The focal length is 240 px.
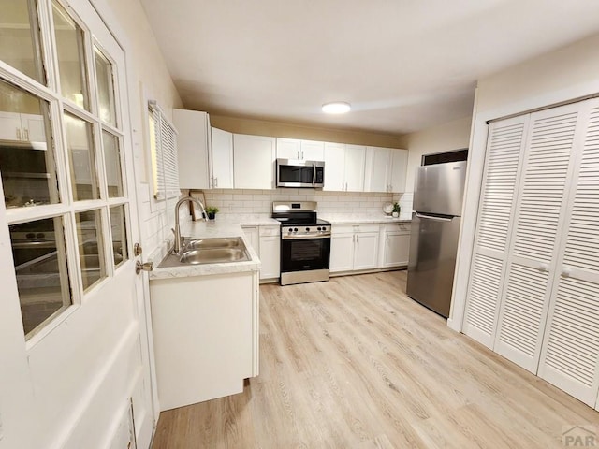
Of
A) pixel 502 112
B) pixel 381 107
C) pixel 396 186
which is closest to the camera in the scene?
pixel 502 112

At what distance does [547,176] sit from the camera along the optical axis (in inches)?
67.1

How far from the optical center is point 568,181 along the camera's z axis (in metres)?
1.60

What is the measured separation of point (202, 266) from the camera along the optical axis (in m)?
1.38

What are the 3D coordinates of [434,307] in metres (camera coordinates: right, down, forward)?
(1.50, 0.92, 2.65)

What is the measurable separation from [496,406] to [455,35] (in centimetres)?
238

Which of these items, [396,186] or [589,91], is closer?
[589,91]

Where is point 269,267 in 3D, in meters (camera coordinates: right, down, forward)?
(-0.42, 0.61, 3.33)

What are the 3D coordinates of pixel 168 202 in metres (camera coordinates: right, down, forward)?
(-1.06, -0.18, 1.92)

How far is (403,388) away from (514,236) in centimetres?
145

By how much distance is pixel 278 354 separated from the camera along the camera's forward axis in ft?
6.41

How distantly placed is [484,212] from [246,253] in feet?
6.78

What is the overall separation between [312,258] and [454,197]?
1.89 m

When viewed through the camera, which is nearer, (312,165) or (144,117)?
(144,117)

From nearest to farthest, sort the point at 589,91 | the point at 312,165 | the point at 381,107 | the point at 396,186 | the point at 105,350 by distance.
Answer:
1. the point at 105,350
2. the point at 589,91
3. the point at 381,107
4. the point at 312,165
5. the point at 396,186

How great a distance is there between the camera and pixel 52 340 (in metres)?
0.56

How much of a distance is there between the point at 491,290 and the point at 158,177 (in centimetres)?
279

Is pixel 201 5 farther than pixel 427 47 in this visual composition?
No

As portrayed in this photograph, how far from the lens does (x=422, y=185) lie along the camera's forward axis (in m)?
2.72

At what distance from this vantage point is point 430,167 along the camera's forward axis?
262 cm

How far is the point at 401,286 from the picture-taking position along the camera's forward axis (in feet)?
11.2

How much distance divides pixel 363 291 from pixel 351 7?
2919mm

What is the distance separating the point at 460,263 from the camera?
7.55 ft
